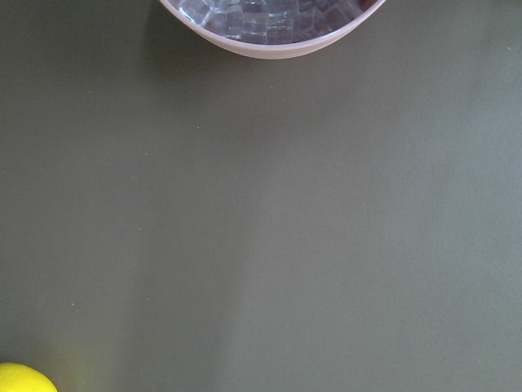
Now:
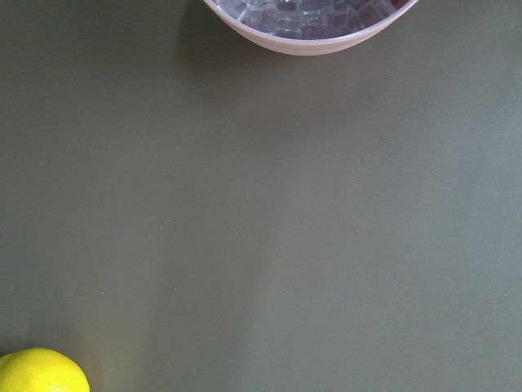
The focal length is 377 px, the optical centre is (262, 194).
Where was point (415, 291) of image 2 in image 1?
[388, 294]
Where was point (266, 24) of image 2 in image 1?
[231, 28]
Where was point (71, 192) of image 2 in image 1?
[36, 201]
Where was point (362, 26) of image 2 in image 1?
[329, 29]
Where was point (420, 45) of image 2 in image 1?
[390, 46]
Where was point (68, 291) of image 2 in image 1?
[37, 304]
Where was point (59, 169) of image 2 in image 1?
[22, 178]
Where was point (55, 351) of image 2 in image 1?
[23, 365]
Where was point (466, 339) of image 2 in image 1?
[440, 340]
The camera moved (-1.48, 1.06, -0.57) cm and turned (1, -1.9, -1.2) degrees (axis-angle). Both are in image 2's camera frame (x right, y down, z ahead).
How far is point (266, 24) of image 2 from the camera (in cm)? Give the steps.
In image 1: (231, 28)
Lens distortion: small
With the camera's turn undone = (231, 28) rotated by (-1, 1.9, 1.2) degrees = (247, 36)
Disparity in x = 247 − 266 = -19 px
Pixels from centre = 247 − 262 = -15 px
Depth = (focal length × move right − pixels from centre × move ahead) / disparity = (377 × (-1.48) − (-15) × (-0.57)) / (-19) = (-557.96 − 8.55) / (-19) = -566.51 / (-19) = 29.8 cm
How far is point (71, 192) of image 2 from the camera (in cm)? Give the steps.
In image 1: (36, 201)
Lens distortion: small
With the camera's turn undone = (36, 201) rotated by (-1, 1.9, 1.2) degrees = (52, 203)
Disparity in x = 52 − 71 = -19 px
Pixels from centre = 52 − 262 = -210 px
Depth = (focal length × move right − pixels from centre × move ahead) / disparity = (377 × (-1.48) − (-210) × (-0.57)) / (-19) = (-557.96 − 119.7) / (-19) = -677.66 / (-19) = 35.7 cm
